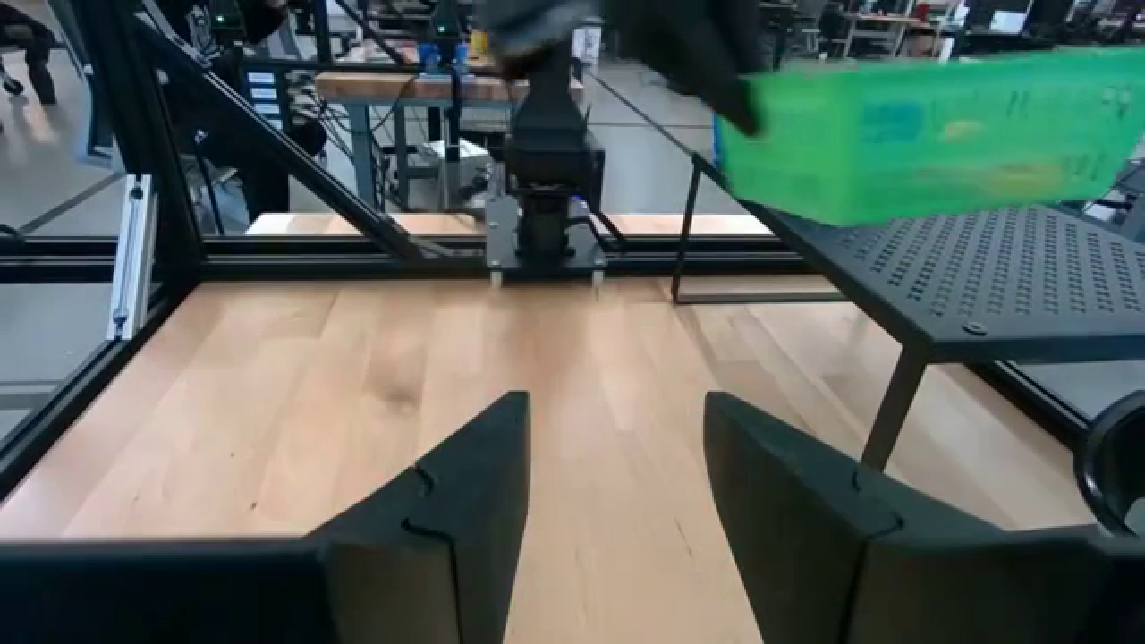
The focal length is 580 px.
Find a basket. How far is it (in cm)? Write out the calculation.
Pixel: (900, 140)
Edges: (930, 63), (940, 211)
Size in pixels = sqrt((940 - 930)^2 + (211 - 63)^2) = 148 px
Real size: about 5.0 cm
Depth = focal length * real size / size in pixels = 580 * 5.0 / 148 = 19.6 cm
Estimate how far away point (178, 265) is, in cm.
56.1
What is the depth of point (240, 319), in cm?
52.3
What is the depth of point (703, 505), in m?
0.366
